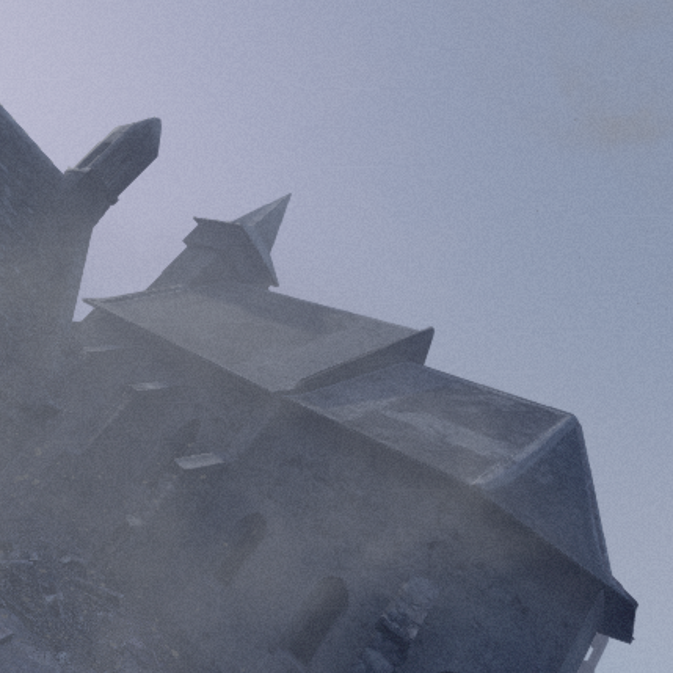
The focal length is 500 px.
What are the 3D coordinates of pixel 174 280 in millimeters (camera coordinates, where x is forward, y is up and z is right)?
(26761, 2935, -8740)

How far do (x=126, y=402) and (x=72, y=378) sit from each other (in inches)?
163

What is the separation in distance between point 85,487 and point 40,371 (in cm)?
524

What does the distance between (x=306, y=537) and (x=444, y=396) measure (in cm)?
651

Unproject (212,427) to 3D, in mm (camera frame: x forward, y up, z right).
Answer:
(14873, -2821, -3822)

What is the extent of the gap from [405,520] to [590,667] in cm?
3269

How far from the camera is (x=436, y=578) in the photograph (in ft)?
33.6

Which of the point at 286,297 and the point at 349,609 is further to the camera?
the point at 286,297

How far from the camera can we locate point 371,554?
35.7 ft

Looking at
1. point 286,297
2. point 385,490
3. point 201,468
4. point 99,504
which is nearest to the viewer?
point 385,490

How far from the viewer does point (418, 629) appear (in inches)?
351

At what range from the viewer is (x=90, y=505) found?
14.7 metres

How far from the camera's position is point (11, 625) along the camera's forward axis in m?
7.81

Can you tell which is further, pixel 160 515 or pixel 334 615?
pixel 160 515

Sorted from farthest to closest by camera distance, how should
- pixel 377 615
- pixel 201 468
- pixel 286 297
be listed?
pixel 286 297, pixel 201 468, pixel 377 615

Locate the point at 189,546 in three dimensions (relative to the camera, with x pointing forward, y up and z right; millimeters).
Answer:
(12782, -5739, -4022)

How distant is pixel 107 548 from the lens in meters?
11.6

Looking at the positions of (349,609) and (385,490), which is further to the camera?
(385,490)

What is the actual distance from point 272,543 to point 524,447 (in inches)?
266

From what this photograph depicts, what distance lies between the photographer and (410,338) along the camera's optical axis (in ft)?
61.6

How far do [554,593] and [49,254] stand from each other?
15.8 m

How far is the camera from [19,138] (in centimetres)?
1545

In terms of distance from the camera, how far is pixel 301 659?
33.1ft
